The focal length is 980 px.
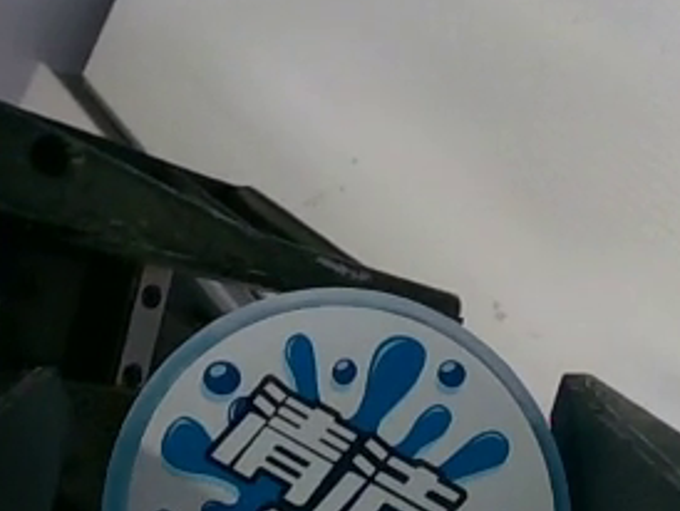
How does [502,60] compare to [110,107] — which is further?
[110,107]

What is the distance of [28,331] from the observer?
8.43 inches

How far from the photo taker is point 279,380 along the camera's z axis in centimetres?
13.4

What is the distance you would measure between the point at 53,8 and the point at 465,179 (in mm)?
390

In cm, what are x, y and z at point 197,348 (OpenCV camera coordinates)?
(-2.0, 1.3, 13.7)

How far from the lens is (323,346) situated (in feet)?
0.442

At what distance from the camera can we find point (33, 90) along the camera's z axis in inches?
28.12

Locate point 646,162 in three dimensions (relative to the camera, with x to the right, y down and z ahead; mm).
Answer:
(119, -36, 378)

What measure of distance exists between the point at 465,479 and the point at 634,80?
29.1 centimetres

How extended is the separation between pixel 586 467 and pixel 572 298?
10.76 inches

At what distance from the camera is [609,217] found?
0.386 m

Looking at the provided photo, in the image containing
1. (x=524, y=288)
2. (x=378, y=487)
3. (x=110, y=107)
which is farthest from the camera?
(x=110, y=107)

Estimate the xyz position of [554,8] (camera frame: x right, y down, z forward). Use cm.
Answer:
(9.2, -10.5, 41.7)

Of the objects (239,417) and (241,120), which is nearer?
(239,417)

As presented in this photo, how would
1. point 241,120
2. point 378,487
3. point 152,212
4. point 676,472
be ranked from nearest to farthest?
point 676,472 < point 378,487 < point 152,212 < point 241,120

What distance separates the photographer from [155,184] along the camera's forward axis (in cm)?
18.5

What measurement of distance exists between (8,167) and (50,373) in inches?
2.03

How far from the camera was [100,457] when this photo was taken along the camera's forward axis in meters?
0.220

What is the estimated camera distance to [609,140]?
39.1cm

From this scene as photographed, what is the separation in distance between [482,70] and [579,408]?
1.070 ft

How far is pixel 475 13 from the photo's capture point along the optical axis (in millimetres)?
447

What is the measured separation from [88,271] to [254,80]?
0.340 m

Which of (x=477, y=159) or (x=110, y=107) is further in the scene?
(x=110, y=107)
